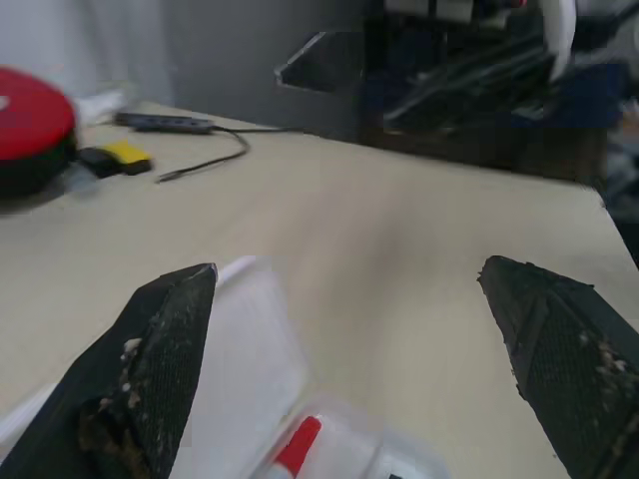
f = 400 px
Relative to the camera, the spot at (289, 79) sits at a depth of 7 in.
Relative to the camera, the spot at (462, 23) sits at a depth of 6 in.
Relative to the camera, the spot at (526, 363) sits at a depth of 3 in.
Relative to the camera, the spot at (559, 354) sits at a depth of 3 in.
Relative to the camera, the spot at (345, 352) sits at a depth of 10 in.
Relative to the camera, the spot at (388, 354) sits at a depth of 10 in.
